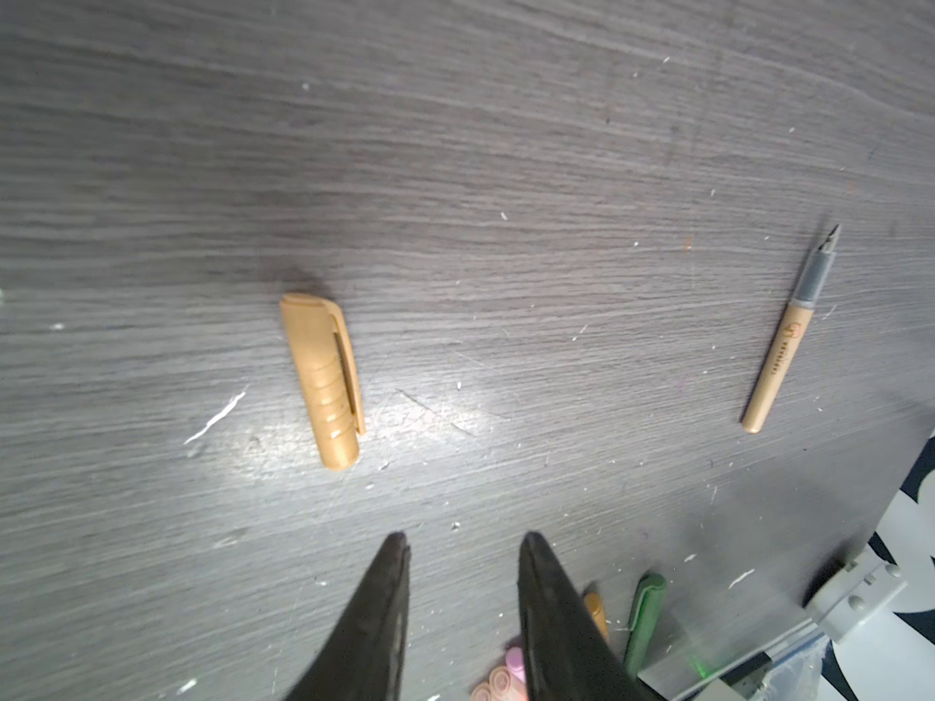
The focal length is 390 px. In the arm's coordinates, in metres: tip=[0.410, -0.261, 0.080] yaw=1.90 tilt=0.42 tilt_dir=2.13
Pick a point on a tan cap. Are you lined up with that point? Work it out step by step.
Tan cap: at (323, 383)
Where the gripper would land: (389, 418)
Gap right in the image ≈ -0.022 m
Gap up in the image ≈ 0.025 m
Image right, in the arm's axes = (cos(yaw), sin(yaw)) = (cos(1.90), sin(1.90)) = (-0.323, 0.946)
Image up, in the arm's axes = (-sin(yaw), cos(yaw)) = (-0.946, -0.323)
Move = gap right × image right + gap up × image up = -0.022 × (-0.323, 0.946) + 0.025 × (-0.946, -0.323) = (-0.017, -0.029) m
New position = tip + move = (0.410, -0.261) + (-0.017, -0.029) = (0.393, -0.290) m
Distance to move = √((-0.017)² + (-0.029)²) = 0.034 m
Lined up (within 0.02 m)? 0.034 ≥ 0.02, so no
